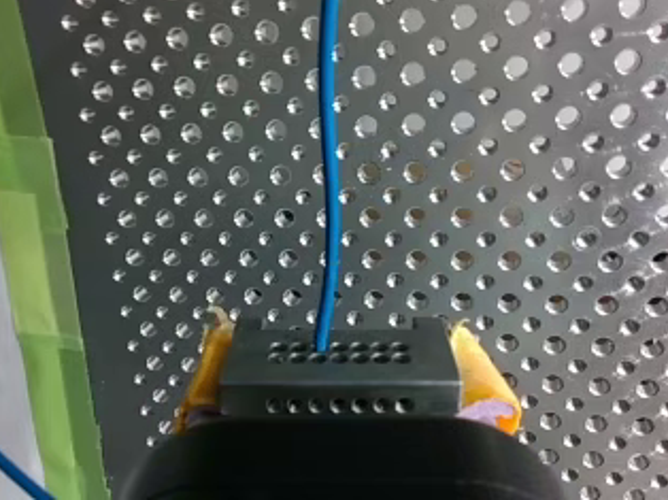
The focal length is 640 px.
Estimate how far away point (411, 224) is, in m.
0.28
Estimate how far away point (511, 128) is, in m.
0.26
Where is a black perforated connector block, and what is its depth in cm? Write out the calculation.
Pixel: (383, 375)
Edge pixels: (224, 368), (456, 368)
Size in pixels = 456 - 224 = 232 px
Actual size ≈ 3.8 cm
Distance from the camera = focal length · actual size / size in pixels = 640 · 3.8 / 232 = 10.5 cm
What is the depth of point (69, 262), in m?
0.33
